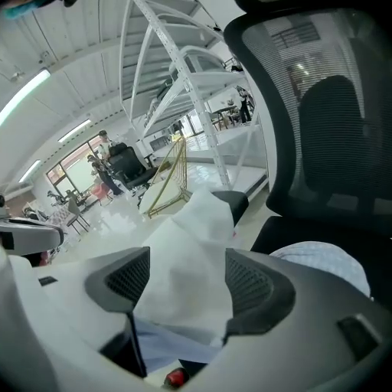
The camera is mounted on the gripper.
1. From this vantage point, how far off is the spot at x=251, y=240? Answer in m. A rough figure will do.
0.74
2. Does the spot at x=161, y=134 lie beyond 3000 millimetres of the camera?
Yes.
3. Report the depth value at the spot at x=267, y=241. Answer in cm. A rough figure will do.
28
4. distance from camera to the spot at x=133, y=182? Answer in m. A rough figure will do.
1.58
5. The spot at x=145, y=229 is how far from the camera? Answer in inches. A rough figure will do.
51
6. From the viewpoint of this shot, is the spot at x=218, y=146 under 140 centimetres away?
Yes.
